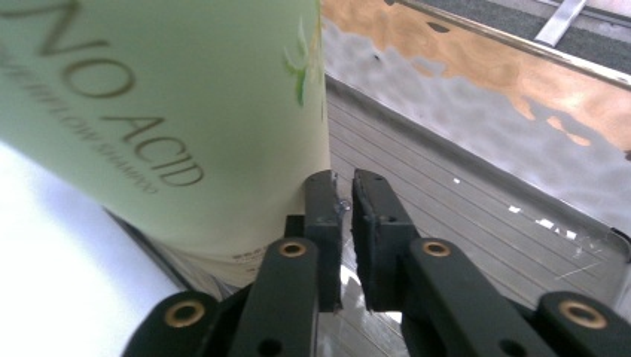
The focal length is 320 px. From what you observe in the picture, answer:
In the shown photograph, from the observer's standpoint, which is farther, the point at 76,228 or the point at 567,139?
the point at 76,228

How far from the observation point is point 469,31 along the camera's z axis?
0.140 meters

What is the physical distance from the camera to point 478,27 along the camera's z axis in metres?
0.138

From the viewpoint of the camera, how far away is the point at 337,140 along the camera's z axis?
0.677 feet

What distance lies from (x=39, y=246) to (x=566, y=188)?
0.295 meters

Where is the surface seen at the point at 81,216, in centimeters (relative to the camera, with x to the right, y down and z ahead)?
(-14.3, 2.3, 19.6)

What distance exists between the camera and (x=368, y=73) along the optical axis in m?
0.206

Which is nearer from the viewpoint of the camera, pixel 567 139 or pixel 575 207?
pixel 567 139

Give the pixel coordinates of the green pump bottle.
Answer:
[162,112]

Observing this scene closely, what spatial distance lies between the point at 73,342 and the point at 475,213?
218 millimetres

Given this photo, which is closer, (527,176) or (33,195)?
(527,176)

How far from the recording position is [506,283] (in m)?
0.157

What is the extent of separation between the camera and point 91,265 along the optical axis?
0.180m

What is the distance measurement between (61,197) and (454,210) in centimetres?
24.0

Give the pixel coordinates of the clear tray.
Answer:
[460, 201]

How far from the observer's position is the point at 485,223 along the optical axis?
0.172m

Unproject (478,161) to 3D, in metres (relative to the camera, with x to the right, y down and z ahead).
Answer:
(0.096, -0.010, 0.189)

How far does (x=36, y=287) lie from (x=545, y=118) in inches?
10.78

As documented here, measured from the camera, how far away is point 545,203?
0.173m
